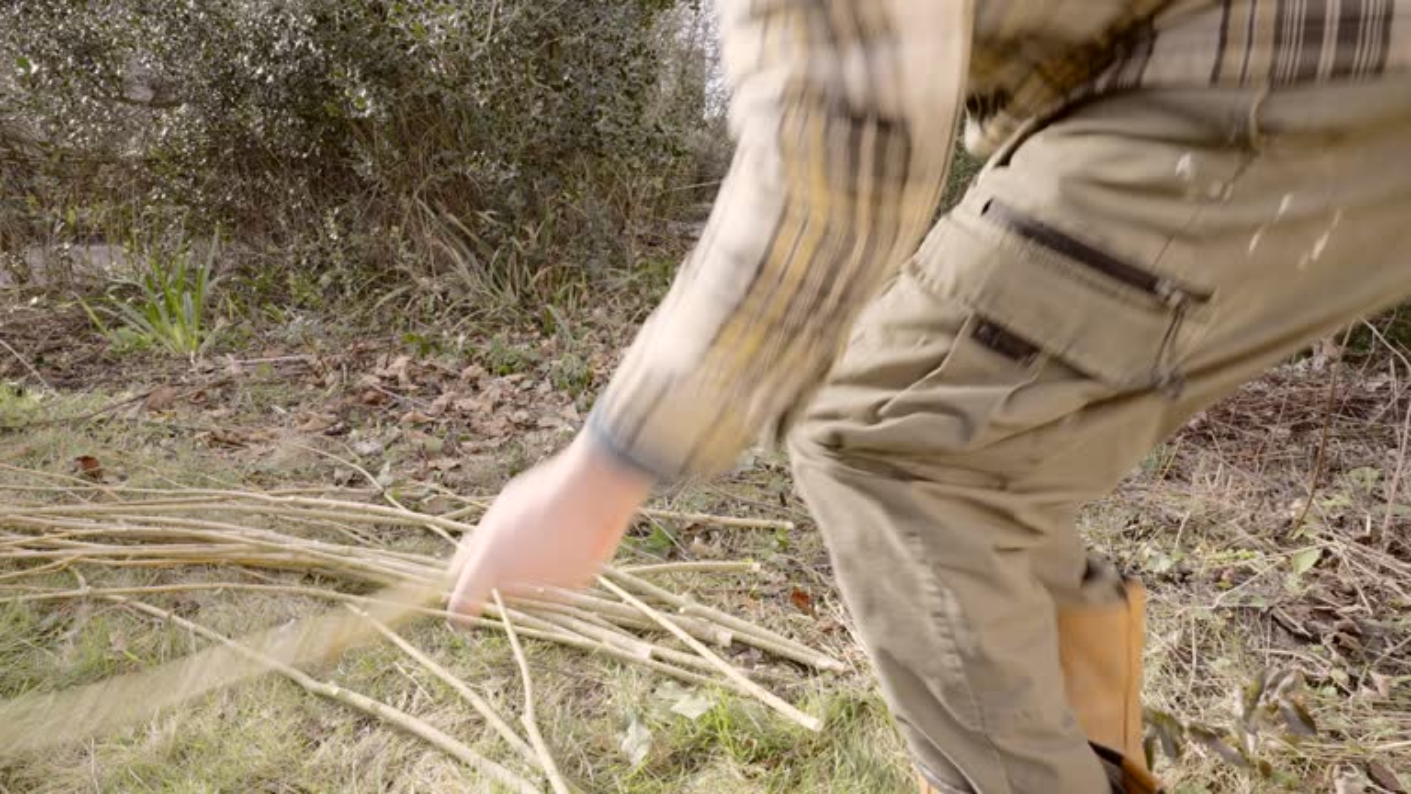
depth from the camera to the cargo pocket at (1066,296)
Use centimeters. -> 85.5 centimetres
